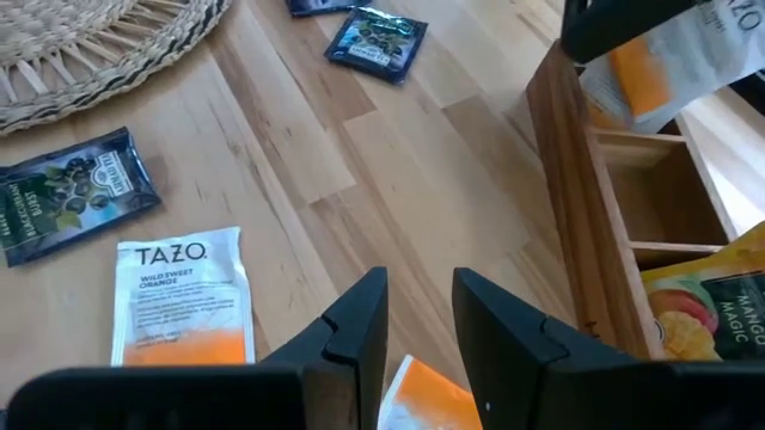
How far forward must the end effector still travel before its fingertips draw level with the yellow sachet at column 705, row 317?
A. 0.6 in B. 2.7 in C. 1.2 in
B.

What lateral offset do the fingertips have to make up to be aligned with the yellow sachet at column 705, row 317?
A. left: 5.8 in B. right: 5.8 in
B.

